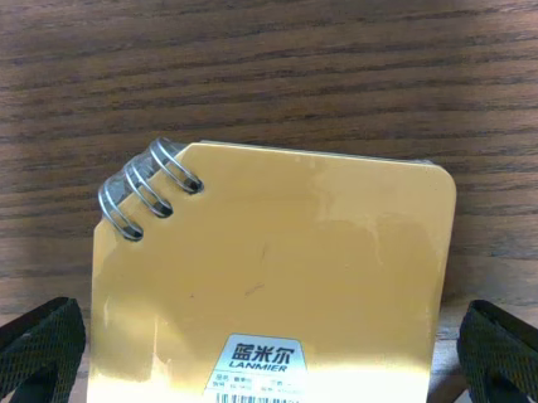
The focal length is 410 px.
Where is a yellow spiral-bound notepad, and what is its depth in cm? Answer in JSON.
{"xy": [271, 247], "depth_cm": 9.0}
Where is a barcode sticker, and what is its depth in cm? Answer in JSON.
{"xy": [260, 369], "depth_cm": 9.4}
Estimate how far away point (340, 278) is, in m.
0.091
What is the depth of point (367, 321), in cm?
9.2
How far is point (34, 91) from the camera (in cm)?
10.5
